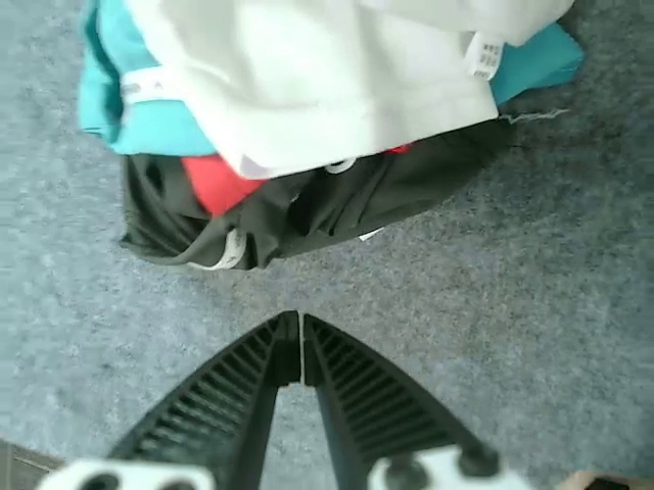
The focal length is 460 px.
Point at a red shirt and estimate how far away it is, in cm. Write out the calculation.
Pixel: (218, 183)
Endpoints: (206, 156), (241, 202)
Apparent size = √((241 - 206)² + (202 - 156)²) = 58 px
True size ≈ 1.7 cm
Depth = focal length · true size / apparent size = 460 · 1.7 / 58 = 13.5 cm
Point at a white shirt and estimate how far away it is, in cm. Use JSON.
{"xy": [327, 83], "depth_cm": 12.2}
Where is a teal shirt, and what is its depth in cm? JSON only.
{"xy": [148, 117], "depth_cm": 16.2}
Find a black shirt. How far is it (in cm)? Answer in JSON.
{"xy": [337, 209], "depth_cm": 21.1}
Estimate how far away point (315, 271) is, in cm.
24.5
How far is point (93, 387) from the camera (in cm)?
29.8
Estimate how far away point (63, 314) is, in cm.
29.9
